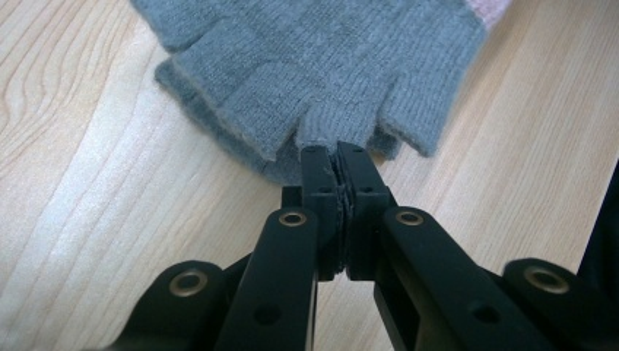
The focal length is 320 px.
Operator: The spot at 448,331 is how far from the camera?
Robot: The distance between the lens and the spot at 448,331 is 48 millimeters.
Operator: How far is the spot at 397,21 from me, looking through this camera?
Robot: The z-distance from the camera to the spot at 397,21 is 131 millimeters.
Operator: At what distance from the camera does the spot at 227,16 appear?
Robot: Relative to the camera, the spot at 227,16 sits at a depth of 127 millimeters.
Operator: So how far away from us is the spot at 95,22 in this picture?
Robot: From where the picture was taken, the spot at 95,22 is about 153 millimeters away.
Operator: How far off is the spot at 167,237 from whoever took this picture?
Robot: The depth at the spot at 167,237 is 140 millimeters.
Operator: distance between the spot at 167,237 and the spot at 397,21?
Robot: The distance from the spot at 167,237 to the spot at 397,21 is 136 millimeters.
